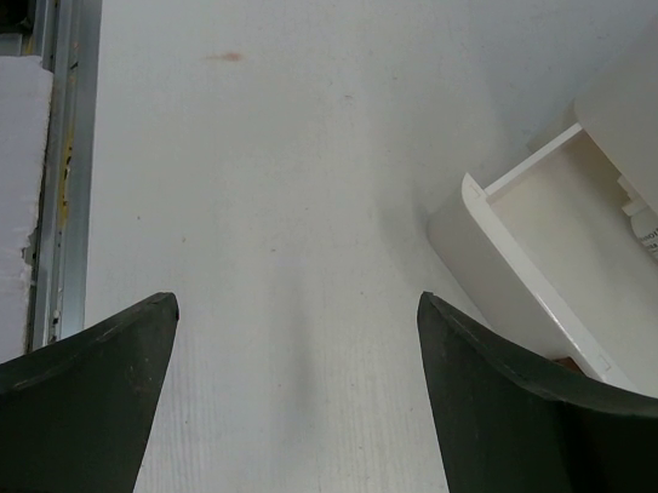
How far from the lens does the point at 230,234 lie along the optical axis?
0.35 m

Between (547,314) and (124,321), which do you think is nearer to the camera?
(124,321)

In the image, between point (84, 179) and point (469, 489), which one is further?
point (84, 179)

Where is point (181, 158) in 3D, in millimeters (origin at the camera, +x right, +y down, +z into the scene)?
(-115, -68, 365)

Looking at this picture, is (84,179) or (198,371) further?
(84,179)

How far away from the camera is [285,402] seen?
1.050ft

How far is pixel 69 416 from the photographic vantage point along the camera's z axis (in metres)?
0.09

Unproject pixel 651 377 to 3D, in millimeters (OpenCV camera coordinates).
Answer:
(234, 95, 346)

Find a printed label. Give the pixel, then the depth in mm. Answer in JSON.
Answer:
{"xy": [656, 241], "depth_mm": 340}

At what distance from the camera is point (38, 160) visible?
353mm

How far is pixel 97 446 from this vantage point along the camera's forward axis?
0.313 ft

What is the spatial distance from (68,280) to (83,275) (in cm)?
1.1

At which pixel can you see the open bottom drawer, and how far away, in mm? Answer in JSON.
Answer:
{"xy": [510, 259], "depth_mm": 284}

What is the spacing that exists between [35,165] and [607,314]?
446mm

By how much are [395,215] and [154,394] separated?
0.27 metres

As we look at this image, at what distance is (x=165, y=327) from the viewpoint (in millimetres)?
139

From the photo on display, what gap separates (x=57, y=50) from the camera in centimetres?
38.9

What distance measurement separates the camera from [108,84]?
1.244 feet

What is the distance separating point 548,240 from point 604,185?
65 mm
